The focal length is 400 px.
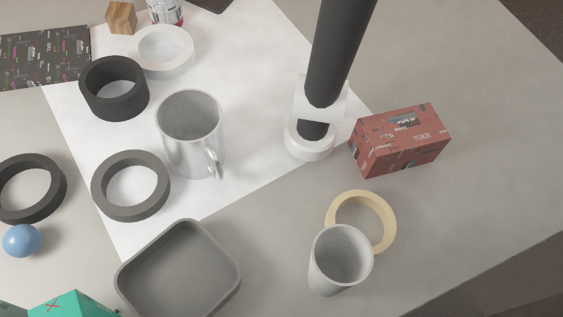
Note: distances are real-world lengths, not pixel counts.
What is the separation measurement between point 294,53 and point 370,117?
0.224 m

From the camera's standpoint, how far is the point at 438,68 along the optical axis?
0.749 metres

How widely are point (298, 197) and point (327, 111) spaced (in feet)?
0.461

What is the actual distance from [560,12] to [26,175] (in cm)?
247.1

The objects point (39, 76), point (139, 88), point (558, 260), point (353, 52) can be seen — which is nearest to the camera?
point (353, 52)

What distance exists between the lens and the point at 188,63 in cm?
69.1

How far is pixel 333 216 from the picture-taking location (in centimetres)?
56.1

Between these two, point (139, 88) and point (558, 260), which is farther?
point (558, 260)

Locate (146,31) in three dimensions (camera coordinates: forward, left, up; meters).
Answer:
(0.708, 0.237, 0.223)

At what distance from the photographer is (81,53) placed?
0.690 meters

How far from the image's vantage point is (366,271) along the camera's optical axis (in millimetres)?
440

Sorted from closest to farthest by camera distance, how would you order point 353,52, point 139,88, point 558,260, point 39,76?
point 353,52 → point 139,88 → point 39,76 → point 558,260

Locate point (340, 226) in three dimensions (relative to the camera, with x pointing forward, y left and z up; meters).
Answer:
(0.460, -0.067, -0.077)

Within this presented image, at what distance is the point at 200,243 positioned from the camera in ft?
1.799

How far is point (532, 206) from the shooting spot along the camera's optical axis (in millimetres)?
619

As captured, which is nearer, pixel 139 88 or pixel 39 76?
pixel 139 88

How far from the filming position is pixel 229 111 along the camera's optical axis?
665 mm

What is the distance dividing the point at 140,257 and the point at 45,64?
38.9 cm

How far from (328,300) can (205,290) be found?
0.526 feet

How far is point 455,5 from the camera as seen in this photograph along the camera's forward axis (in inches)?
33.14

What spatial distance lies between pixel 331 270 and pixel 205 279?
0.547 feet

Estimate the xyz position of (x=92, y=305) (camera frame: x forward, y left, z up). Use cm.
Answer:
(37.2, 17.4, -13.5)

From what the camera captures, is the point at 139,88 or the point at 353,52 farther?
the point at 139,88
